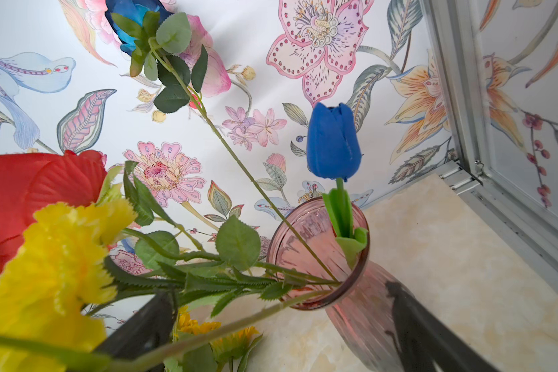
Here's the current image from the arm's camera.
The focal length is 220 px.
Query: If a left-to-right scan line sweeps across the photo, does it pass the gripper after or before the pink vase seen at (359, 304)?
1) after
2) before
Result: 2
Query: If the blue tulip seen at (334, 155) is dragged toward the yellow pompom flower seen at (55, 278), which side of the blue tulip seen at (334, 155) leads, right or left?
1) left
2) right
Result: 1
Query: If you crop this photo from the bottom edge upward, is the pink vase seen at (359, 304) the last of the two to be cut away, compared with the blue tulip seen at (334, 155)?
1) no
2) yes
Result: 1
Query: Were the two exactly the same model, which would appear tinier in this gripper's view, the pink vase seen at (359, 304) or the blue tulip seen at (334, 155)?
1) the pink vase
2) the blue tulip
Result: 1
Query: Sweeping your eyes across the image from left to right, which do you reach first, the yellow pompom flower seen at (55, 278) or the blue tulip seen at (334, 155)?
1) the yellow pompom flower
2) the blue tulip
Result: 1
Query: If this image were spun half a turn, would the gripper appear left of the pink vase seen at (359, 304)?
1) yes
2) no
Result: 2
